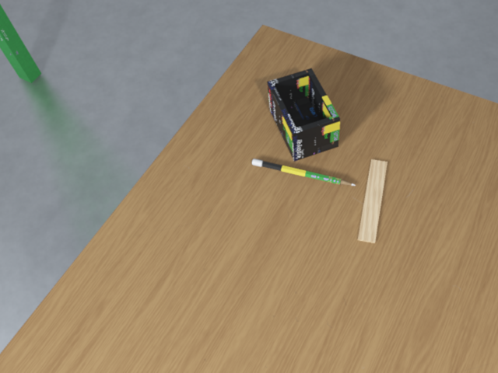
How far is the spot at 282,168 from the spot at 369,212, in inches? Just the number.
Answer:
5.3
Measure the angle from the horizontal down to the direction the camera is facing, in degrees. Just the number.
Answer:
57
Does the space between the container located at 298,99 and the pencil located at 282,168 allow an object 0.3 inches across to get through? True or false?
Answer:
True
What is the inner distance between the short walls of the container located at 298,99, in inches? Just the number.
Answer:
3.4
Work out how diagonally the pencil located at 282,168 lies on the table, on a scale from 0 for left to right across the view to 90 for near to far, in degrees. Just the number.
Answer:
19
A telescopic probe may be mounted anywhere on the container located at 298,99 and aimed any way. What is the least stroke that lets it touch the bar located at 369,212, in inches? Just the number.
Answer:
2.0
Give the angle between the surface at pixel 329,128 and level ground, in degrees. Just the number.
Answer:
90
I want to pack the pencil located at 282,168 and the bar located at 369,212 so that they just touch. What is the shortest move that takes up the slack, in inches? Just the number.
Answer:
0.6
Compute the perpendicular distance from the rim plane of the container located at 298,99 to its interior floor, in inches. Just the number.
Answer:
2.2
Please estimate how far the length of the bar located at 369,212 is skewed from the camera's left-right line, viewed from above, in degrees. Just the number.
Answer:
75
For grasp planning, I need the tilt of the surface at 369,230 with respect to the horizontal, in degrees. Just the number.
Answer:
0
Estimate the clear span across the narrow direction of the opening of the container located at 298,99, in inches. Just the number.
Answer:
2.0
